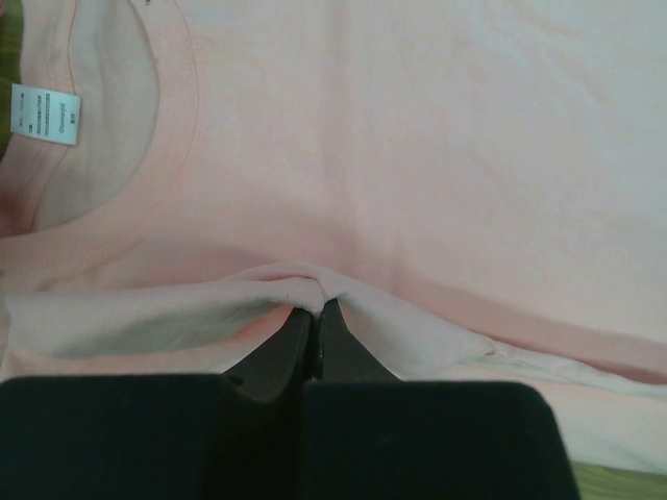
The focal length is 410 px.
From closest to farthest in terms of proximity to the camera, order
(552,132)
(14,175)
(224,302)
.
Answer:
(224,302), (14,175), (552,132)

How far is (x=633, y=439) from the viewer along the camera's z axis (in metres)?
0.261

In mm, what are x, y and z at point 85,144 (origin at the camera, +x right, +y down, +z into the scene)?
(-136, -60, 219)

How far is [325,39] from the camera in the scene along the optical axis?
0.759 ft

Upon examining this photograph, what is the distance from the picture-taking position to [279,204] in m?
0.234

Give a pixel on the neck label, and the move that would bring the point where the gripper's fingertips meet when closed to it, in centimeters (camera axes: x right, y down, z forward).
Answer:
[44, 113], offset (-14.8, -9.4, 6.4)

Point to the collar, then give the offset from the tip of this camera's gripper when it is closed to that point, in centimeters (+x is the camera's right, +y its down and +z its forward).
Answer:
(154,179), offset (-9.4, -6.0, 7.6)

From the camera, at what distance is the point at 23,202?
8.52 inches

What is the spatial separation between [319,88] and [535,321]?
0.643ft

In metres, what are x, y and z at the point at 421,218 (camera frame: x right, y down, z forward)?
(0.051, -0.022, 0.245)

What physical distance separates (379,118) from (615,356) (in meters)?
0.220

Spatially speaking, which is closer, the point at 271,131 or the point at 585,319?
the point at 271,131

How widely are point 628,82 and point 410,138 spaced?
0.490ft

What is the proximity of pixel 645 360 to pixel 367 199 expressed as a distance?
0.219 m

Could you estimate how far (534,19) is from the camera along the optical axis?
24.7 cm

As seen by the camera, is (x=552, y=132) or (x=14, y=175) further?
(x=552, y=132)

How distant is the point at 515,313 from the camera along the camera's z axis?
0.257 metres

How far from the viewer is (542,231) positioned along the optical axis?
256 millimetres

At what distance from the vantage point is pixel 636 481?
10.53 inches
